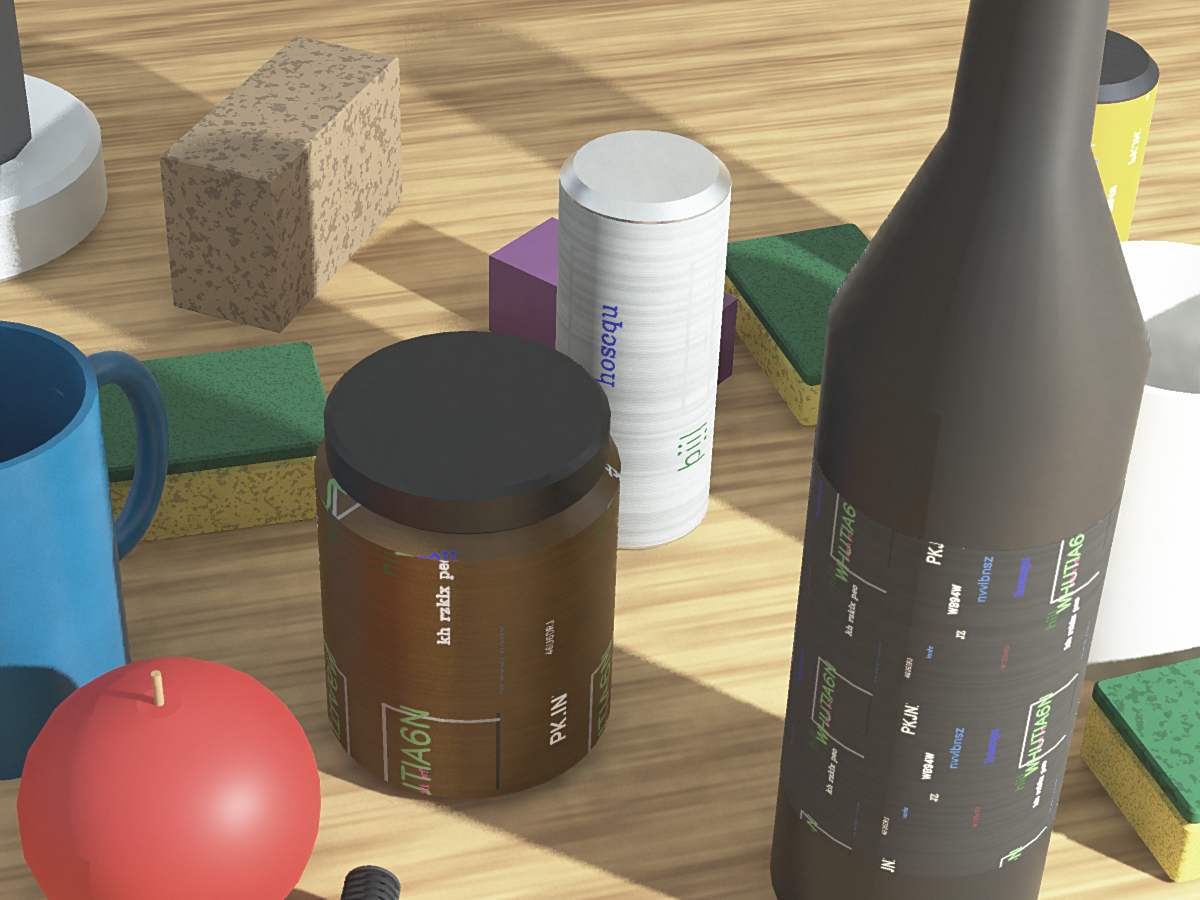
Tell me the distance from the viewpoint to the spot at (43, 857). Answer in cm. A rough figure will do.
59 centimetres
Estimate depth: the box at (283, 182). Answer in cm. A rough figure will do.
84 centimetres
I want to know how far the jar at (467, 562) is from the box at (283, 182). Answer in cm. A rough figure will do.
27 centimetres
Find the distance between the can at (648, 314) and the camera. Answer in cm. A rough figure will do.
71 centimetres
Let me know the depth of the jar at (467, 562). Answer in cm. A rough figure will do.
61 centimetres
